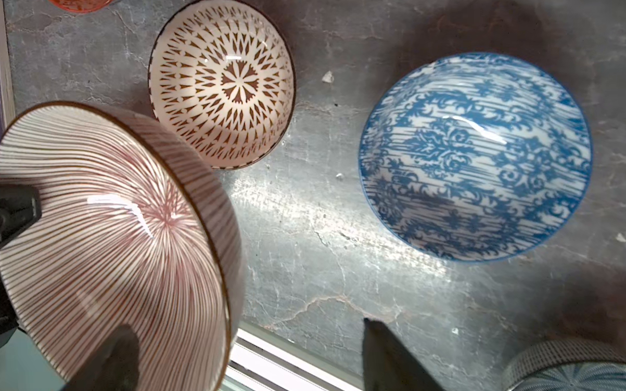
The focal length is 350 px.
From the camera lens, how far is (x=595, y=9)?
0.24 m

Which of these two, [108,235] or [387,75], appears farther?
[387,75]

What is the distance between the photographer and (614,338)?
0.31 meters

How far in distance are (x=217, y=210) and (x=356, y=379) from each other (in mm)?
299

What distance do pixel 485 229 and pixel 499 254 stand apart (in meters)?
0.02

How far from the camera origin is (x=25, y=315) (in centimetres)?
13.7

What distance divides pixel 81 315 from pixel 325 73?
218mm

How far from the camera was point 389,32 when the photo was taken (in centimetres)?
25.8

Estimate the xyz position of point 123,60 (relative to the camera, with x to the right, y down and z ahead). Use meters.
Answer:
(-0.177, -0.117, 0.289)

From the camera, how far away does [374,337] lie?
97 millimetres

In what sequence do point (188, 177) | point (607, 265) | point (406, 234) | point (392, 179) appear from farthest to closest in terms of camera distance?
1. point (607, 265)
2. point (392, 179)
3. point (406, 234)
4. point (188, 177)

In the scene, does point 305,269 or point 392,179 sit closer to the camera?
point 392,179

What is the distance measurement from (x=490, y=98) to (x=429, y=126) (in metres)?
0.04

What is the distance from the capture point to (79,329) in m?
0.15

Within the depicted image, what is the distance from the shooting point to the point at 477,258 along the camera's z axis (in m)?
0.24

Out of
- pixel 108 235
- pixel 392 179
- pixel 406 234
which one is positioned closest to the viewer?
pixel 108 235

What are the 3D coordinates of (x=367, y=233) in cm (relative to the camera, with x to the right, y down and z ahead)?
(4.1, 2.7, 30.9)

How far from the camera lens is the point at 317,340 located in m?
0.35

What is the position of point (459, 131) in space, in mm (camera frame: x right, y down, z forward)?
(99, -44, 266)

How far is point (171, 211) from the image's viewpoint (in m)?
0.16

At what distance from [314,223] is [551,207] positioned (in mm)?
156

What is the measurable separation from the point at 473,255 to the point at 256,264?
176mm
